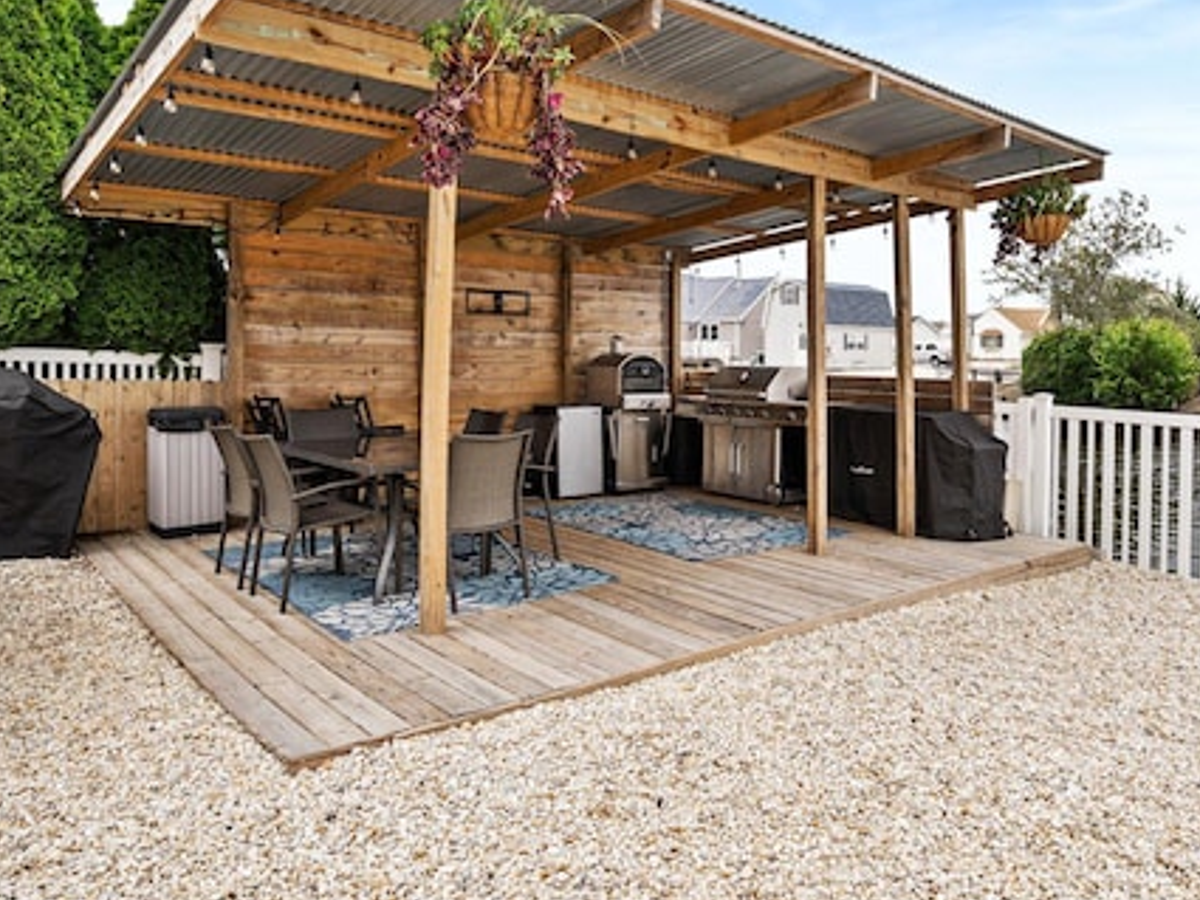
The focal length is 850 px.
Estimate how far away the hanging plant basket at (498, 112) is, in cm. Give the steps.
Edge pixels: (502, 70), (502, 145)
Real size ≈ 28.2 cm
Size in pixels = 145 − 70 = 75 px
Distance = focal length × real size / size in pixels = 850 × 28.2 / 75 = 319.6 cm
